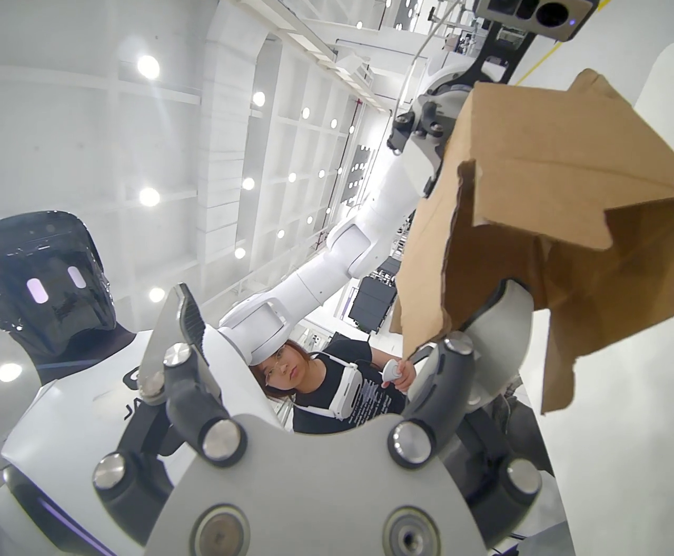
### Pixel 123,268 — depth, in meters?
3.59 meters

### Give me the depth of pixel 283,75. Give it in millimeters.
4188 millimeters

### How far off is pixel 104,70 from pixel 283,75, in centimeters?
257 centimeters

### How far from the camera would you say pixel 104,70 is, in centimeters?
259 centimeters

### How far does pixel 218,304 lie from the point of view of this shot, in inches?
202 inches

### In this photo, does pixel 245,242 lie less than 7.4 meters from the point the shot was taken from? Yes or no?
yes

